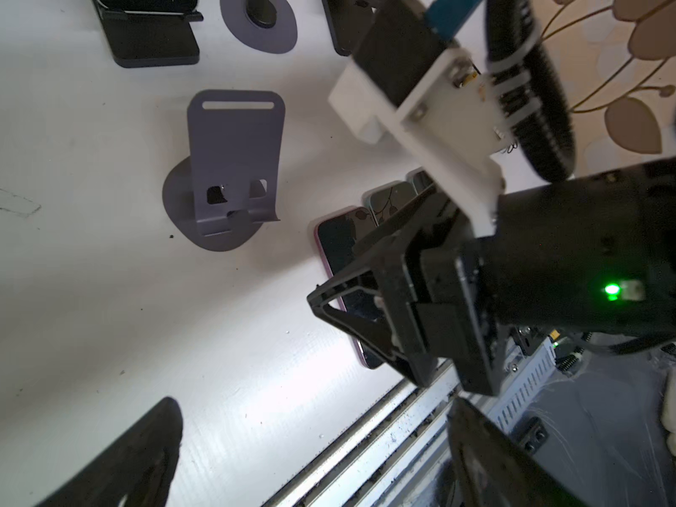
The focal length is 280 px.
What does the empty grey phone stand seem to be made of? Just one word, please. Metal
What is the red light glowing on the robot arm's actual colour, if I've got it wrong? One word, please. Green
Does the spot at pixel <626, 183> lie farther from the camera than the bare stand seen at <235, 145>? Format: JSON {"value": false}
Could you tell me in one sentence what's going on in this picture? A black robotic gripper hovers over phones on a white table, with an empty grey phone stand and parts of other stands nearby.
